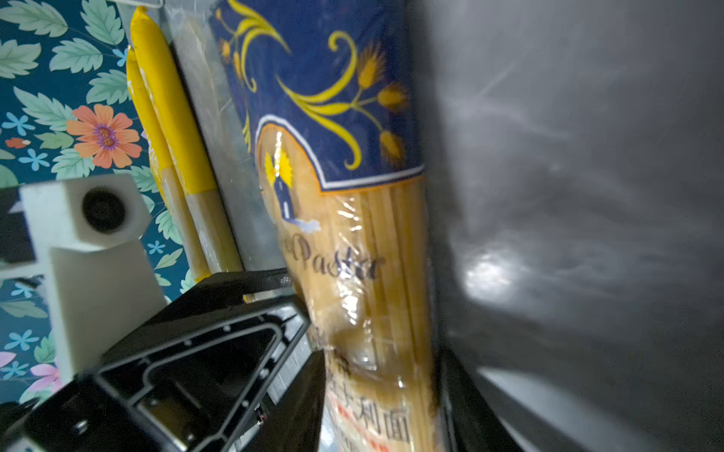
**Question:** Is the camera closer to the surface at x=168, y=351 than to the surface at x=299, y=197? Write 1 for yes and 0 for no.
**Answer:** 0

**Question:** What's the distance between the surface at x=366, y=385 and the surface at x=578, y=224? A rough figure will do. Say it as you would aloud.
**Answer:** Seven centimetres

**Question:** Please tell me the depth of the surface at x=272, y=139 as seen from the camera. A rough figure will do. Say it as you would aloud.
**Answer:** Seven centimetres

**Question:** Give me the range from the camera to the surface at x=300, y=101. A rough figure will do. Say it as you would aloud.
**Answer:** Seven centimetres

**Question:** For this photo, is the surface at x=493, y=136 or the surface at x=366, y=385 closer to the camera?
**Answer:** The surface at x=493, y=136

